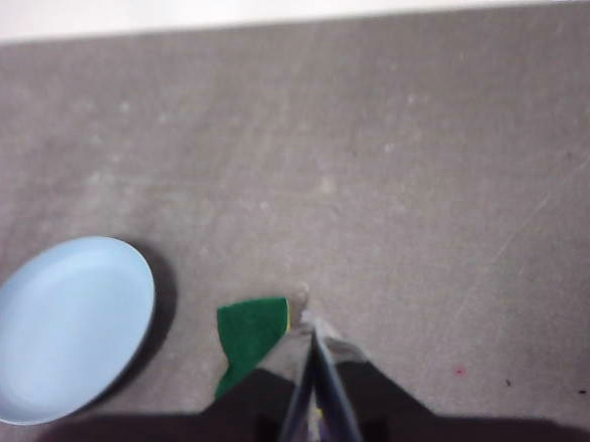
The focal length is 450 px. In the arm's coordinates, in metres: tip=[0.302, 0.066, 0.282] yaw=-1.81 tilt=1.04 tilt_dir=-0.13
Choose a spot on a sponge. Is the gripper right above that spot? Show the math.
Sponge: pixel (248, 337)
Going straight down, the gripper lands: below the image
Gap right in the image ≈ -0.096 m
Gap up in the image ≈ 0.112 m
Image right, in the arm's axes = (cos(yaw), sin(yaw)) = (cos(-1.81), sin(-1.81)) = (-0.237, -0.972)
Image up, in the arm's axes = (-sin(yaw), cos(yaw)) = (0.972, -0.237)
Move = gap right × image right + gap up × image up = -0.096 × (-0.237, -0.972) + 0.112 × (0.972, -0.237) = (0.132, 0.067) m
New position = tip + move = (0.302, 0.066) + (0.132, 0.067) = (0.434, 0.133) m
Length of the move = √(0.132² + 0.067²) = 0.148 m
Lined up (within 0.02 m)? 0.148 ≥ 0.02, so no
